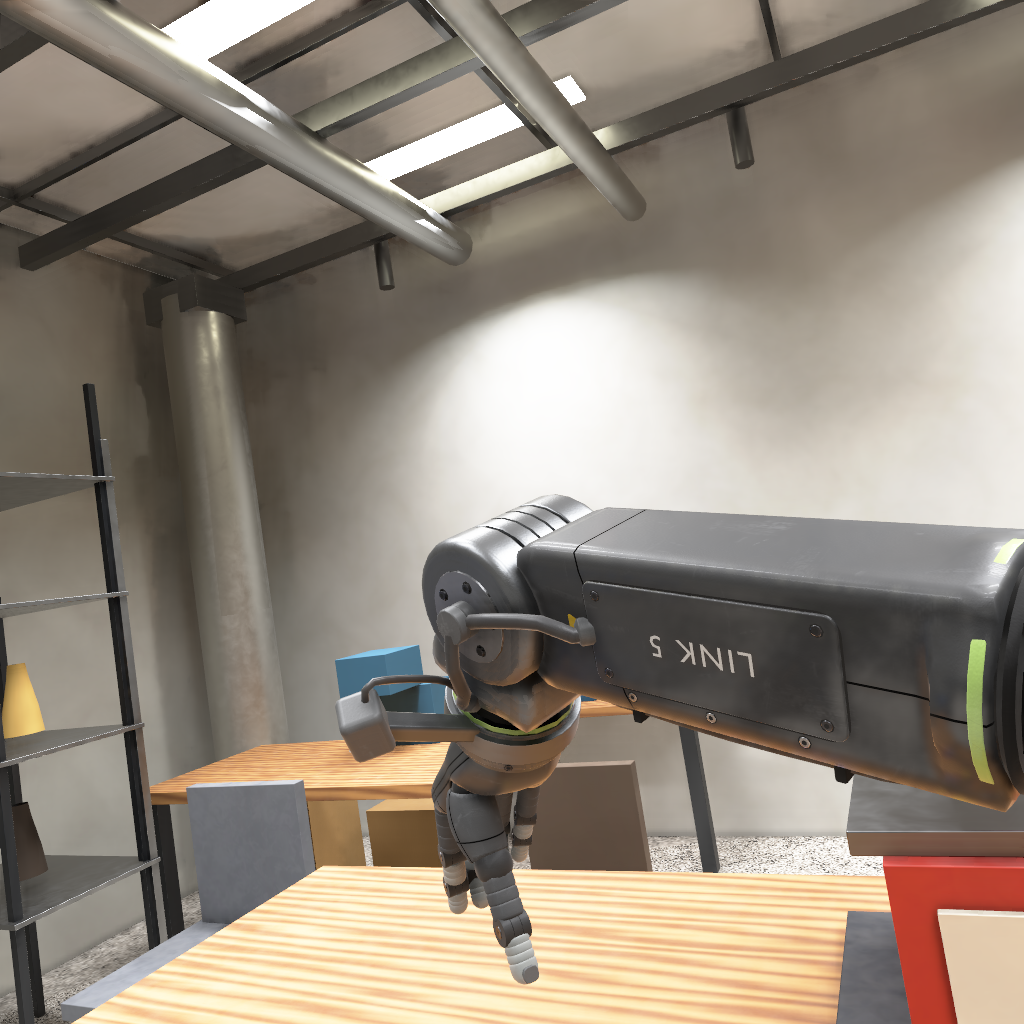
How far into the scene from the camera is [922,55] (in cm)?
330.0

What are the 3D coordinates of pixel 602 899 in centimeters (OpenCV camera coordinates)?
(14.8, 63.4, 131.9)

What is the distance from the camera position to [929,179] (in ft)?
10.794

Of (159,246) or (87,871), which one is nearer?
(87,871)

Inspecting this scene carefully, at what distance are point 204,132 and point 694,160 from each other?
212.3cm

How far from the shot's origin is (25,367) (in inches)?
144.16

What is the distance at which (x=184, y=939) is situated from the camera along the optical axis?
2.191m

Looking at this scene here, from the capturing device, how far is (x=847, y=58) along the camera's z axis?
3.024 m

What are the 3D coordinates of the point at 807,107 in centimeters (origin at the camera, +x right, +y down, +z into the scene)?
(127.9, -175.1, 348.9)

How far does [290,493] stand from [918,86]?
365.4 cm

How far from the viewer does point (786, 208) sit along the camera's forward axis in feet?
11.567

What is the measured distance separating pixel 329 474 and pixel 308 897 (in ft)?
10.666

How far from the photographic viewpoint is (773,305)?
3549 millimetres

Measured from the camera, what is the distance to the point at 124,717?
2.721 meters

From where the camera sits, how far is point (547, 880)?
4.704ft

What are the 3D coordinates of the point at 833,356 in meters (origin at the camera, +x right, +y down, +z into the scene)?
(1.374, -0.665, 3.445)

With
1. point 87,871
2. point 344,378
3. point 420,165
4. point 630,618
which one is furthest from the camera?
point 344,378

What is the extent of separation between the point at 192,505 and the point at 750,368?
2.730 m

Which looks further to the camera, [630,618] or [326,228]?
[326,228]

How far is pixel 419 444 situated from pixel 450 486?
0.297 meters

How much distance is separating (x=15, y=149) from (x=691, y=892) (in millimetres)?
3537

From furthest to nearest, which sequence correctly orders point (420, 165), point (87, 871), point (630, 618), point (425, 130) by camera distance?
1. point (420, 165)
2. point (425, 130)
3. point (87, 871)
4. point (630, 618)

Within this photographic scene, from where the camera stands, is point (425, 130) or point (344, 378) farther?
point (344, 378)
